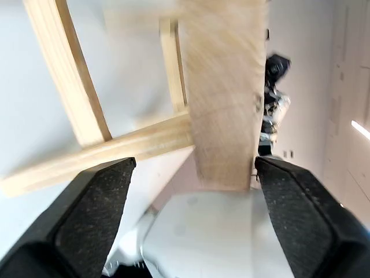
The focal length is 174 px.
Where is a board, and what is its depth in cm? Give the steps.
Pixel: (222, 104)
Endpoints: (188, 94), (262, 94)
Size in the image = 262 − 188 = 74 px
Real size ≈ 3.4 cm
Depth = focal length × real size / size in the image = 174 × 3.4 / 74 = 8.0 cm
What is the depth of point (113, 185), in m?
0.078
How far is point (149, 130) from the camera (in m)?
0.120
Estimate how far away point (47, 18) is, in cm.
11.1
